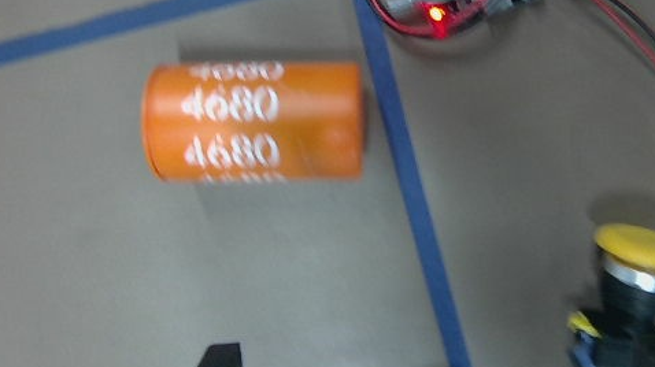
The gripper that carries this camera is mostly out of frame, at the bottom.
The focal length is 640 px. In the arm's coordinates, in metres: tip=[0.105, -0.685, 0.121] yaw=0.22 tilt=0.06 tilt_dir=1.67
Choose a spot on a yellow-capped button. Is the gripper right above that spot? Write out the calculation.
Yellow-capped button: pixel (641, 248)
Spot straight below the gripper: (410, 239)
Error right in the picture ≈ 0.093 m
Error up in the picture ≈ 0.002 m
Picture right, in the arm's axes = (cos(yaw), sin(yaw)) = (cos(0.22), sin(0.22)) = (0.976, 0.218)
Picture up, in the arm's axes = (-sin(yaw), cos(yaw)) = (-0.218, 0.976)
Move = error right × picture right + error up × picture up = 0.093 × (0.976, 0.218) + 0.002 × (-0.218, 0.976) = (0.090, 0.022) m
Target = tip + move = (0.105, -0.685) + (0.090, 0.022) = (0.195, -0.663) m
Length of the move = √(0.090² + 0.022²) = 0.093 m
Lined up (within 0.02 m)? 0.093 ≥ 0.02, so no
